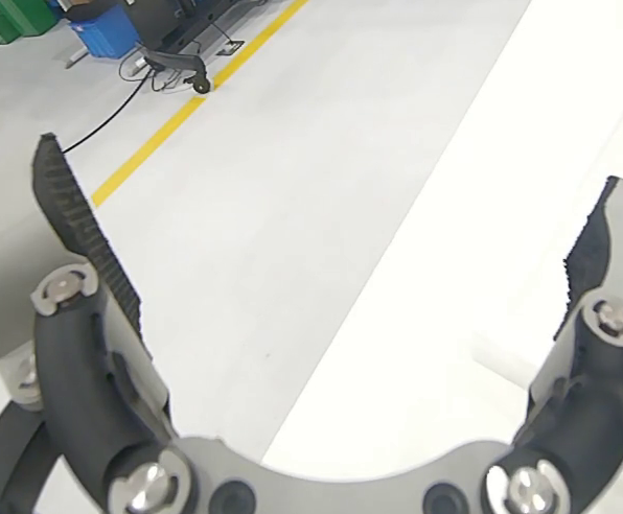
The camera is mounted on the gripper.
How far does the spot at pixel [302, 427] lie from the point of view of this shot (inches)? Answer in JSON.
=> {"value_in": 16}
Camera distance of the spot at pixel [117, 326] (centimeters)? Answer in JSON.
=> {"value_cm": 9}
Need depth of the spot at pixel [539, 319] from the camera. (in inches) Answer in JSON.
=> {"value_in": 14}
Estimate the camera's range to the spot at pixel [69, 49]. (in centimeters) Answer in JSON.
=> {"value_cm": 314}
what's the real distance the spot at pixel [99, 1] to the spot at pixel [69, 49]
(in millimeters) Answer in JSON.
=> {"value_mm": 743}
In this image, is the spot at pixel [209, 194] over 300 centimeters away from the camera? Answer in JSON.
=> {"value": false}
